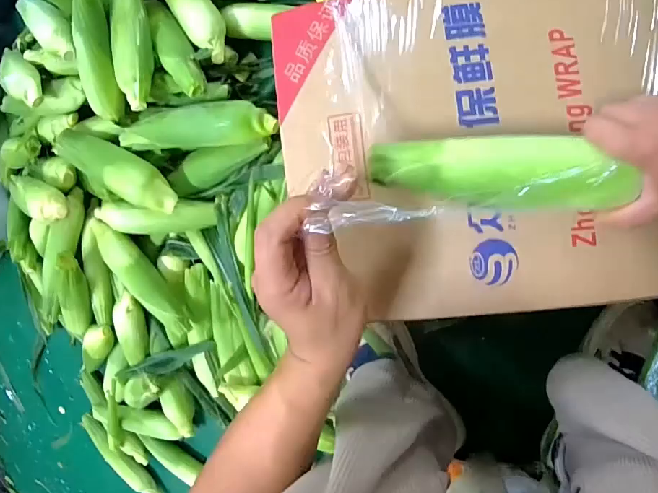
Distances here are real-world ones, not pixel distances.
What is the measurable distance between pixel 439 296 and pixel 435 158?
0.432 ft

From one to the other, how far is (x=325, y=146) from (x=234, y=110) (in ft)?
0.682

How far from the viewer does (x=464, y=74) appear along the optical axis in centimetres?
33.8

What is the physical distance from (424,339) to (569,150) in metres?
0.378

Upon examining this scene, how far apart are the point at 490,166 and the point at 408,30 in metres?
0.150

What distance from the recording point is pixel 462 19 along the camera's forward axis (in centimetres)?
32.9

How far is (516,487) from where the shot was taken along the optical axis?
502 mm

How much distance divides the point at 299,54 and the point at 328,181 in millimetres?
162

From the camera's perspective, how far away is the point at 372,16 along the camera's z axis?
0.349 m

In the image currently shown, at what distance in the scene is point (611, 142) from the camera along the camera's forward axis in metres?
0.250

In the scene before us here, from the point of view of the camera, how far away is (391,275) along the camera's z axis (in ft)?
1.287

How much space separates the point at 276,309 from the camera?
0.932 ft

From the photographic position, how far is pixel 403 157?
312 mm

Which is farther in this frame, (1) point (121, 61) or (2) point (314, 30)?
(1) point (121, 61)

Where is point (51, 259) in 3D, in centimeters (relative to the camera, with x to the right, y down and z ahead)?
(-45.8, 2.3, 62.6)

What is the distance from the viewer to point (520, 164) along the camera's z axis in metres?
0.276

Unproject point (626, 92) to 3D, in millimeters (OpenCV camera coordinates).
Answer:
(245, -131, 294)

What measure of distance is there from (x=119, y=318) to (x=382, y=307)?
1.527 ft

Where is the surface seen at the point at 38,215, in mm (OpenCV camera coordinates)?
(-440, -44, 562)
